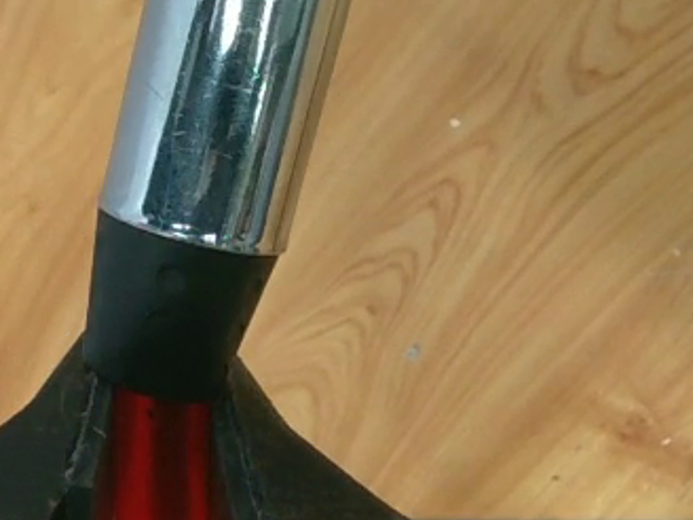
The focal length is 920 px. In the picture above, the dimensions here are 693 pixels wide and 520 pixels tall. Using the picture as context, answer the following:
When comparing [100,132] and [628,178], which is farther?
[100,132]

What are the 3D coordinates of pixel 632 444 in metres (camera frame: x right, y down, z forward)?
(0.088, 0.058, 0.310)

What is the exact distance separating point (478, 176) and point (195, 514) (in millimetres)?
217

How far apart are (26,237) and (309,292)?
0.516 ft

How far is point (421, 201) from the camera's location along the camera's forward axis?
0.327 metres

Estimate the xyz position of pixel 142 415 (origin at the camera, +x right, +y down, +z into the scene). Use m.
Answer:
(-0.025, 0.019, 0.111)

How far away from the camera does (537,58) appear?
0.987ft

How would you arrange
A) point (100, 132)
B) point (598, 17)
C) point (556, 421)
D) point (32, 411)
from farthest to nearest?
point (100, 132), point (556, 421), point (598, 17), point (32, 411)

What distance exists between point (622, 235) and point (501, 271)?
4.0 centimetres

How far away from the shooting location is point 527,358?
32.1 cm

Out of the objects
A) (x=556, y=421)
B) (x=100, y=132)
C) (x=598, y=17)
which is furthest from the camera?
(x=100, y=132)

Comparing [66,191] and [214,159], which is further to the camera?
[66,191]

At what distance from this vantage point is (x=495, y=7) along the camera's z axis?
303 mm

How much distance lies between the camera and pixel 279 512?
8.0cm

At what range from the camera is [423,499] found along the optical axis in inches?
13.74

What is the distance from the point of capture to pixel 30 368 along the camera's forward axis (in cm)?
44.0

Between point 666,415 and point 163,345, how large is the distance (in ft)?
0.760

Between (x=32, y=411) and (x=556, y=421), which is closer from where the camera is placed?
(x=32, y=411)

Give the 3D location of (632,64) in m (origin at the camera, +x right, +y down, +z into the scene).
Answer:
(0.082, -0.058, 0.289)

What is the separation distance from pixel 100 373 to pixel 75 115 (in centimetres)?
30.5

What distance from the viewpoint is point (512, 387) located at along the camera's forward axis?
32.5cm

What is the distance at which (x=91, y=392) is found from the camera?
4.35 inches
